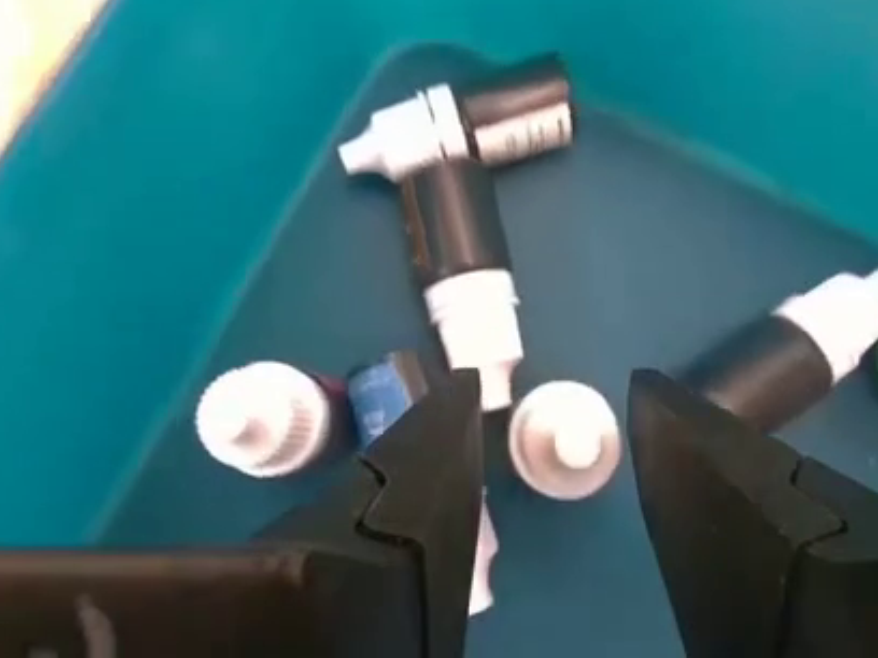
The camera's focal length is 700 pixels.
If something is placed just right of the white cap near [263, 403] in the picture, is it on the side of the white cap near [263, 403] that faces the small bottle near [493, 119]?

yes

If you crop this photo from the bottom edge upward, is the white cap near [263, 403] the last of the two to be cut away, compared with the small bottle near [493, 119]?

no

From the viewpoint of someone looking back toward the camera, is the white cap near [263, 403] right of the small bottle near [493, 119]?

yes

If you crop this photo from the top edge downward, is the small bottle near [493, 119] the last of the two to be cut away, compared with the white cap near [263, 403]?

no

